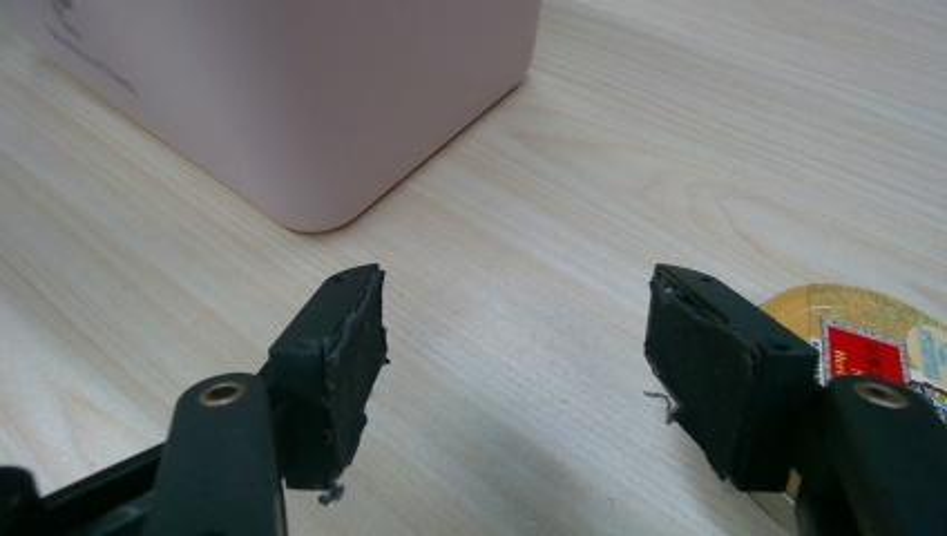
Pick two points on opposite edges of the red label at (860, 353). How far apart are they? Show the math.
True size ~ 1.9 cm
Edges: (827, 350), (900, 358)
Size in the image = sqrt((900 - 827)**2 + (358 - 350)**2) = 73 px
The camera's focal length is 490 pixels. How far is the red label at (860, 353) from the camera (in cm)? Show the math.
Depth = focal length * true size / size in the image = 490 * 1.9 / 73 = 12.8 cm
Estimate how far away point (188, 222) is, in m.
0.175
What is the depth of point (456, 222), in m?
0.180
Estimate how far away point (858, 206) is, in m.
0.194
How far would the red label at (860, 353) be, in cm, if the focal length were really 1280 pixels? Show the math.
Depth = focal length * true size / size in the image = 1280 * 1.9 / 73 = 33.3 cm
